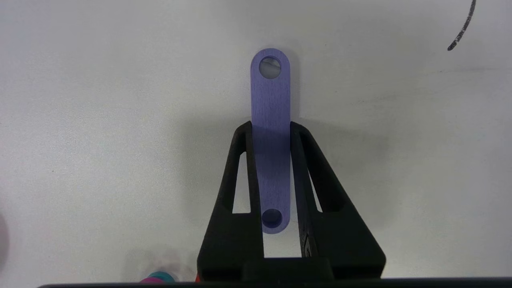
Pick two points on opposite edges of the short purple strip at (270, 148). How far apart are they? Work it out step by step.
Physical span ≈ 8.4 cm
Edges: (270, 48), (270, 233)
Apparent span = 233 - 48 = 185 px
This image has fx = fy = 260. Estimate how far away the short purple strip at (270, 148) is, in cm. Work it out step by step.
Distance from the camera = focal length × physical span / apparent span = 260 × 8.4 / 185 = 11.8 cm
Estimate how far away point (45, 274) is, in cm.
14.3
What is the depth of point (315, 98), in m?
0.123
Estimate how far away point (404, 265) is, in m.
0.133
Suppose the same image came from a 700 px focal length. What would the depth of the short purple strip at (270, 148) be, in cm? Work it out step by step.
Distance from the camera = focal length × physical span / apparent span = 700 × 8.4 / 185 = 31.8 cm
